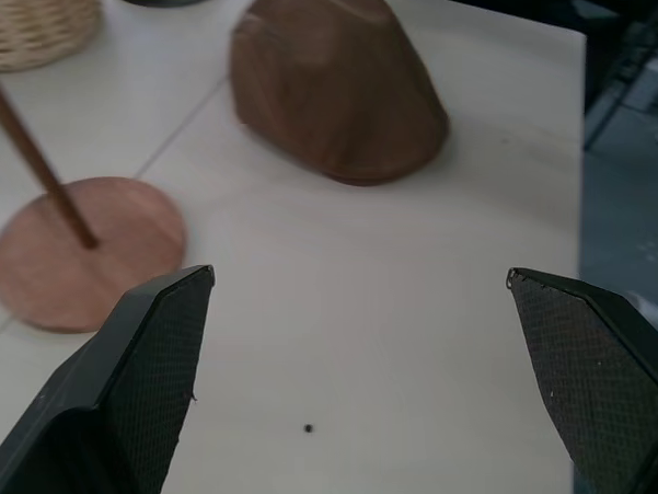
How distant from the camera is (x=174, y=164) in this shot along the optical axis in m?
0.388

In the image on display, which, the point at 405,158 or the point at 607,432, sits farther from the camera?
the point at 405,158

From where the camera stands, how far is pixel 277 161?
1.322 feet

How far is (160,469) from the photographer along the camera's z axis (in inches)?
2.80

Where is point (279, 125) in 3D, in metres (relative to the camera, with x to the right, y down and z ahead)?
(-0.044, -0.107, 0.381)

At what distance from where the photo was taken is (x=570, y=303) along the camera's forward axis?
0.256 feet

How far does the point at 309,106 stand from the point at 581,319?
1.076ft

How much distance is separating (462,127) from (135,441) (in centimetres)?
45.4

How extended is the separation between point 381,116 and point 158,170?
20.3cm

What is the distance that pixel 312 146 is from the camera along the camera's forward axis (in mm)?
375

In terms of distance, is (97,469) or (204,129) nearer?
(97,469)

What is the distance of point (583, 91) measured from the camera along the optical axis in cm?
52.0

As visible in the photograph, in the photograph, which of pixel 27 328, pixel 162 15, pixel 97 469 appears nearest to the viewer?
pixel 97 469

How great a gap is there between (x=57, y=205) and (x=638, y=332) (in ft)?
1.023

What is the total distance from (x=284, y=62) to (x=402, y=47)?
0.111m

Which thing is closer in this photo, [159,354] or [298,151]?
[159,354]

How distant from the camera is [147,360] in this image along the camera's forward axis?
0.068 metres

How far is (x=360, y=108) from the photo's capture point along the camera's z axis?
14.63 inches

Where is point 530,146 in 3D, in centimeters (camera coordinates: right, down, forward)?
(20.8, -10.4, 44.8)

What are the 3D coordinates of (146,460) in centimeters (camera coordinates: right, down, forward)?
(-2.9, 3.3, 6.6)

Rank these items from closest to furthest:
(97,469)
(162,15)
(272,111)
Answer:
(97,469) < (272,111) < (162,15)

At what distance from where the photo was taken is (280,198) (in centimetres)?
37.5

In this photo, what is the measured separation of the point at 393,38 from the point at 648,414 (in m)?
0.393
